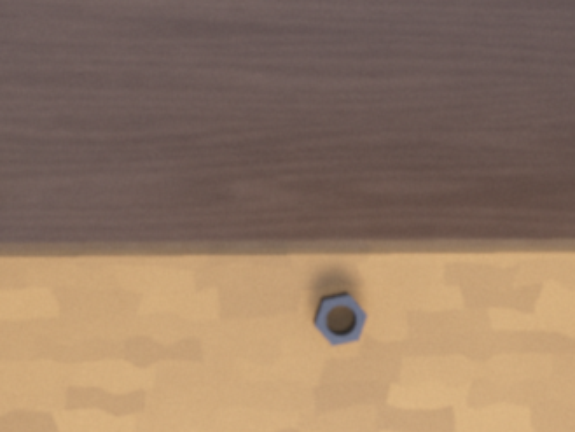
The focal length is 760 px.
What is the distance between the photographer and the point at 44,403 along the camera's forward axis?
0.263 meters

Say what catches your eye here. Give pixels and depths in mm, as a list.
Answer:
- nut (339, 334): 261 mm

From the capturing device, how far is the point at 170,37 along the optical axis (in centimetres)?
112.8

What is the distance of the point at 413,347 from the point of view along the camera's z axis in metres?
0.269

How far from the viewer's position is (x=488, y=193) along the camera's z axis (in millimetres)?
1171

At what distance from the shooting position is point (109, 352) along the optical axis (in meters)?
0.263
